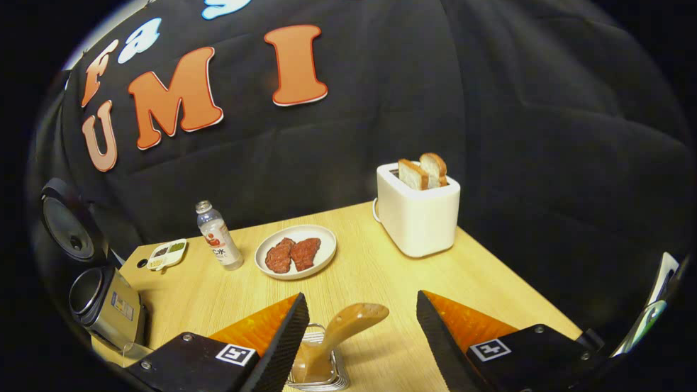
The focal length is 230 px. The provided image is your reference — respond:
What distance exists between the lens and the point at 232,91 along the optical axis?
1.771 ft

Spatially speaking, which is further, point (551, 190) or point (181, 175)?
point (181, 175)

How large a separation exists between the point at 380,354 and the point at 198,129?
77.8 cm

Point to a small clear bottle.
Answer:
(218,235)

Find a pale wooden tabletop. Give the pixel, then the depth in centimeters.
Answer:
(398,276), 38.6 centimeters

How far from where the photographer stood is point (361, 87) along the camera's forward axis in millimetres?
612

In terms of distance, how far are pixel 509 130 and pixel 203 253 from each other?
1031mm

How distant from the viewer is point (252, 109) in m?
0.581

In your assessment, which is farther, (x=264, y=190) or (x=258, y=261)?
(x=264, y=190)

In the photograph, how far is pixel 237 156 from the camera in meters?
0.631

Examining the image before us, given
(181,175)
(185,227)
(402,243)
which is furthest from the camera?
(185,227)

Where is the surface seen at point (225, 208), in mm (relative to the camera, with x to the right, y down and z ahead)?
(-424, 46, 694)

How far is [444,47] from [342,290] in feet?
2.902

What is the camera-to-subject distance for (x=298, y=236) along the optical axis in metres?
0.573

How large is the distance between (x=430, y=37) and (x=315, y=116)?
1.698ft

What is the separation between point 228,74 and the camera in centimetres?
51.1

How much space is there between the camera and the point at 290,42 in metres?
0.507

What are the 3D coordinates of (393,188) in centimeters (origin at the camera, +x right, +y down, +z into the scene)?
(8.4, -1.5, 40.8)

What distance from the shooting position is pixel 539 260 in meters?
0.509
